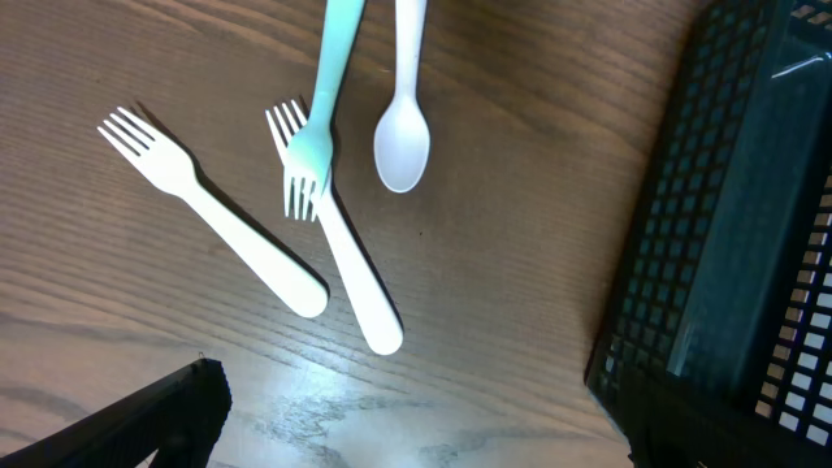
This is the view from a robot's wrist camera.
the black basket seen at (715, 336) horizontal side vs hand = Right
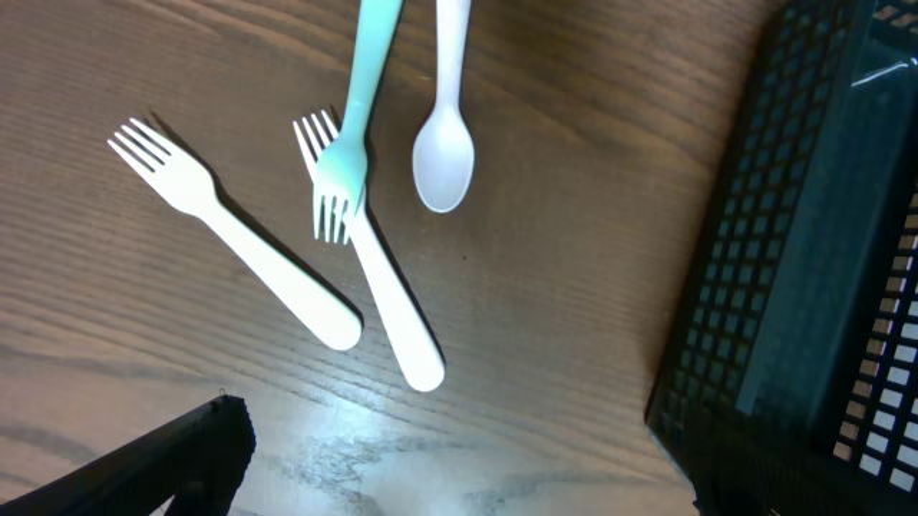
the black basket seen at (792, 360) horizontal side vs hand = Right
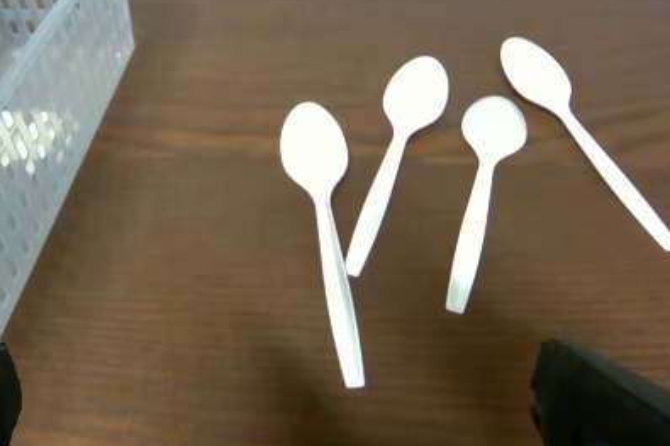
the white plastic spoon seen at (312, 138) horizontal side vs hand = Right
